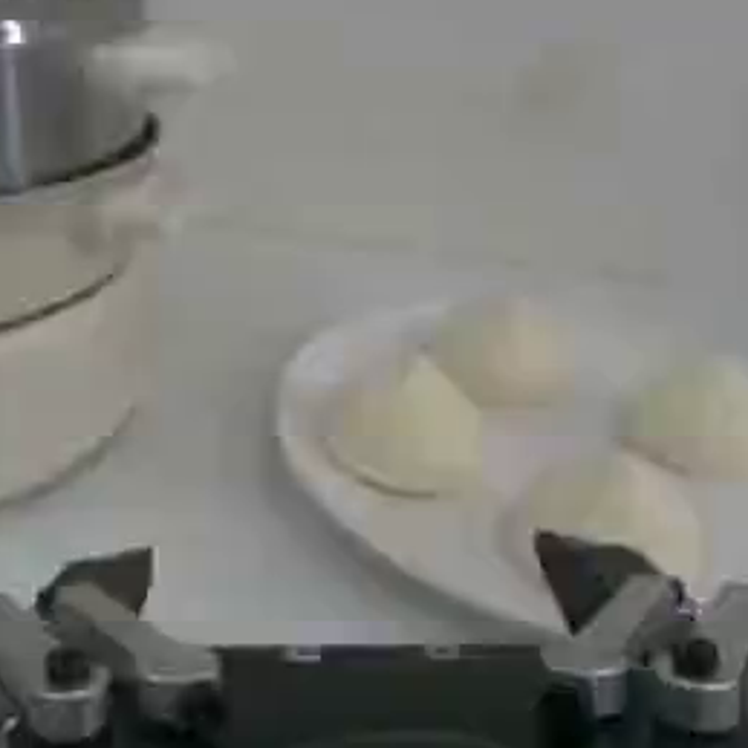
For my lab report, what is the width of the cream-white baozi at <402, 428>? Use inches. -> 3.1 in
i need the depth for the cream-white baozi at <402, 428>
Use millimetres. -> 467 mm
